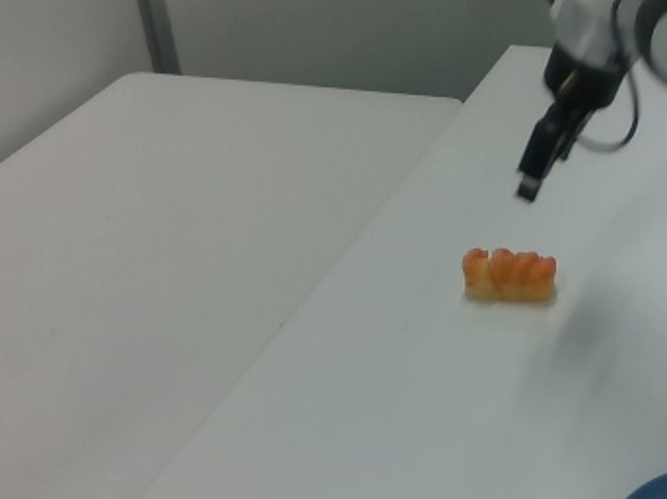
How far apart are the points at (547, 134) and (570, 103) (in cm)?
3.9
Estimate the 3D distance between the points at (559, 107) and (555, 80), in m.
0.027
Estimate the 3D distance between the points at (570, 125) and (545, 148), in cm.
5.0
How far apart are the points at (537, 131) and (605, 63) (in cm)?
9.1
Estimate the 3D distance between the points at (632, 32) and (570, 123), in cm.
12.4
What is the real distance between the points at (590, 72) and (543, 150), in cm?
8.6
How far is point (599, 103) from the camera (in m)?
1.147
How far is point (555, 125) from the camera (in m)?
1.147
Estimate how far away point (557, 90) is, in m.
1.145
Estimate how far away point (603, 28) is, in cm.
107.5
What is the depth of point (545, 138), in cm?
114.4
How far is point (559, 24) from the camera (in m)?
1.115
